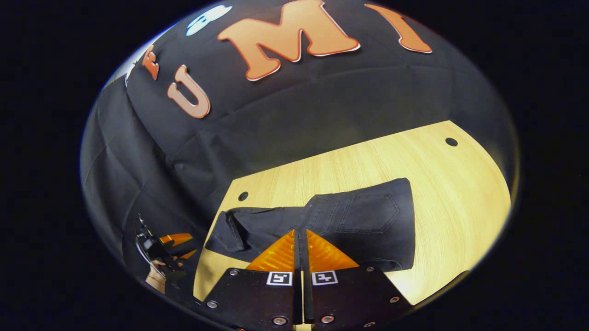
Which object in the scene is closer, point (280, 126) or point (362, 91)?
point (362, 91)

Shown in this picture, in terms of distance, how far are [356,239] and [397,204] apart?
0.118 m

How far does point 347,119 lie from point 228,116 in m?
0.435

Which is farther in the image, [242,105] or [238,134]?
[238,134]

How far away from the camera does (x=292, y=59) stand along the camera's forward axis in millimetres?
305

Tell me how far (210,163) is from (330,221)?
0.707 meters

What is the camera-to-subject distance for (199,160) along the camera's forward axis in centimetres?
70.4

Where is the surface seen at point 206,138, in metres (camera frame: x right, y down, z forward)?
(-0.416, -0.165, 0.586)

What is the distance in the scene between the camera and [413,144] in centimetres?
38.9

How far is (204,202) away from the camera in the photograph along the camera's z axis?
3.170 ft

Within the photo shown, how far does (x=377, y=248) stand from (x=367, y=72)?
506mm

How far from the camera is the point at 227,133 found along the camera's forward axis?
55.5cm

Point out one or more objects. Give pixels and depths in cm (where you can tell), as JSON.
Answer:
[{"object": "jeans", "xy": [322, 223], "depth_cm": 32.0}, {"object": "worktop", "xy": [460, 193]}]

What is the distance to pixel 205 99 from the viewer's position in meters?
0.420

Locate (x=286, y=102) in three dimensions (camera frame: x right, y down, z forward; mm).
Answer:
(-27, -242, 428)

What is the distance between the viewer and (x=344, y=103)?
416 millimetres

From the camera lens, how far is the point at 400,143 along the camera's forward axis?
0.423 meters

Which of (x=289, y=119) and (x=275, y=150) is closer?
(x=289, y=119)
